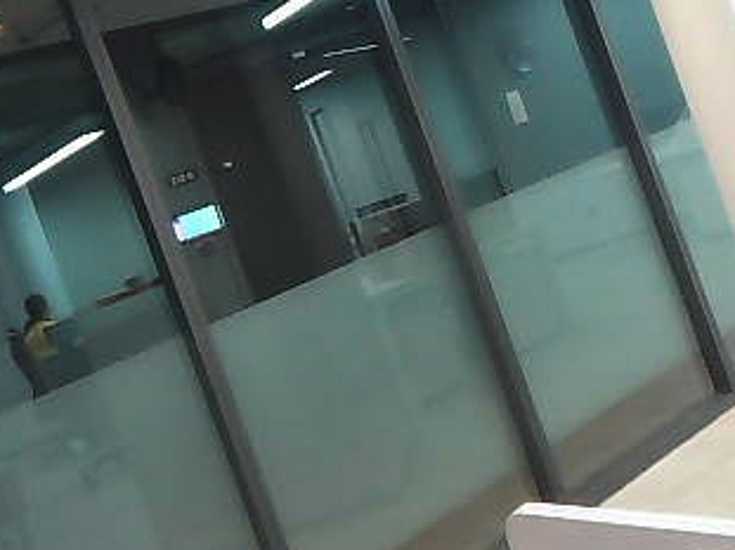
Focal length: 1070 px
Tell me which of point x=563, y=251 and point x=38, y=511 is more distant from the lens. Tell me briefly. Point x=563, y=251, it's more distant.
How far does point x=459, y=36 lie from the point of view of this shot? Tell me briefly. Looks like 4.03 metres.
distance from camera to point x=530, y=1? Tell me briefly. The depth is 4.26 metres.
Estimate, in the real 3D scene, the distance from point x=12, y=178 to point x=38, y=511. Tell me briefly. Approximately 1.00 metres.
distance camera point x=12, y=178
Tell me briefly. Maybe 3.27 metres.
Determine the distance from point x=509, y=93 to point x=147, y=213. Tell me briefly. Somewhere around 1.57 metres.
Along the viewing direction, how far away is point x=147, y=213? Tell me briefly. That's 3.28 metres.
